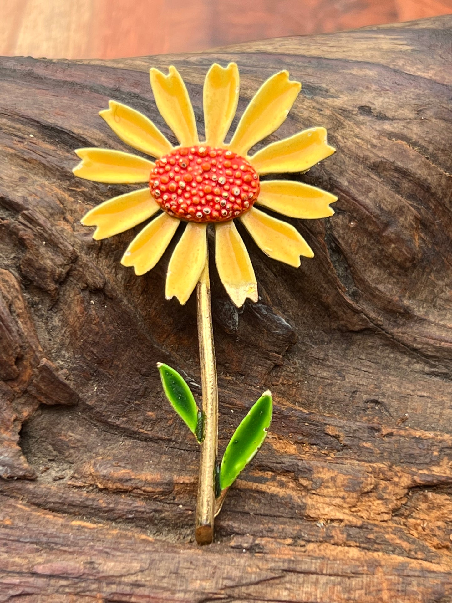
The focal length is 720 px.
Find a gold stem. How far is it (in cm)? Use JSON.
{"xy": [209, 414], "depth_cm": 11.4}
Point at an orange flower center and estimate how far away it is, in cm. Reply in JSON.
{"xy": [204, 184], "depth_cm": 11.5}
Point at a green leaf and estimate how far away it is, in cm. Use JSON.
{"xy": [246, 439], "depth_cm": 11.2}
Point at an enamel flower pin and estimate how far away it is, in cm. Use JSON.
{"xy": [203, 204], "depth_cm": 11.5}
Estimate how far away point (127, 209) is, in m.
0.117
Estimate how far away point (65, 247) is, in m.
0.118
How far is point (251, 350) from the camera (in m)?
0.129
